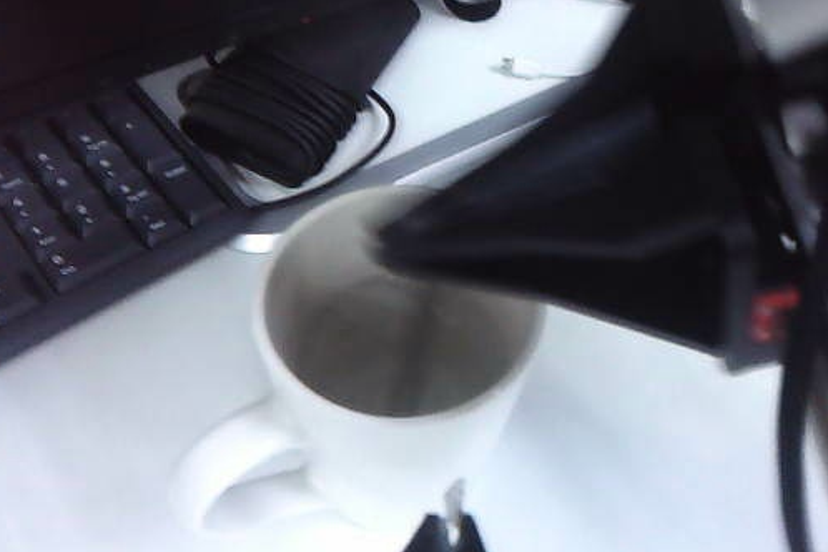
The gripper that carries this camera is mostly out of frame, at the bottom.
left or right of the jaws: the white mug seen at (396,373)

Left, that's it.

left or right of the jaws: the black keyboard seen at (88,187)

Left, that's it.

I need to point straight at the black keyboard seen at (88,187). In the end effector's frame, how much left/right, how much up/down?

Go 18.9 cm to the left and 6.5 cm down.

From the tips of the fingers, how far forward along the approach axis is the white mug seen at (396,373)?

Estimated 15.8 cm.

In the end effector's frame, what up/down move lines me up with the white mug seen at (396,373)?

The up/down offset of the white mug seen at (396,373) from the tool axis, in the end effector's frame, is 10.3 cm down.

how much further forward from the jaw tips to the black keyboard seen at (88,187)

Close to 24.2 cm.

